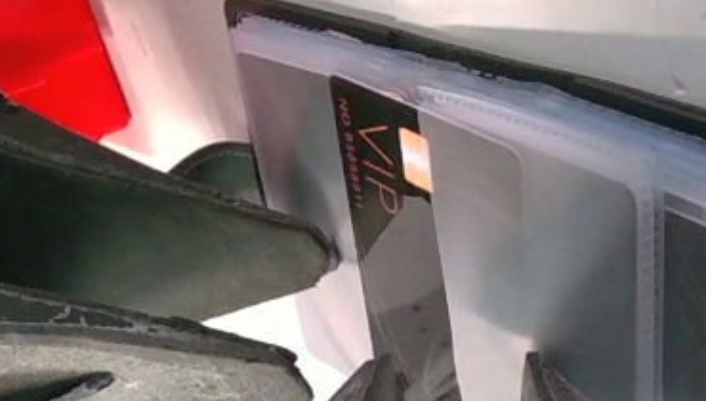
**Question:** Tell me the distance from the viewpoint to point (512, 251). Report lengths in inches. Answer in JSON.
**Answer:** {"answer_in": 5.6}

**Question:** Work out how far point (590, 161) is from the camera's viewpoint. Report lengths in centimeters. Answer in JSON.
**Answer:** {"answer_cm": 11.8}

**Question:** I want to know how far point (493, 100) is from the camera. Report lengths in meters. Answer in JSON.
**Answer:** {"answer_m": 0.133}

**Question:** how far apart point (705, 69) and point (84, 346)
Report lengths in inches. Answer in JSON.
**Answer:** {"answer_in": 4.4}

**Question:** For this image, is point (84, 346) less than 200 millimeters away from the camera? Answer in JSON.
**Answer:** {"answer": true}

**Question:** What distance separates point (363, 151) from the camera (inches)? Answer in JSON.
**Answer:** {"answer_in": 6.6}

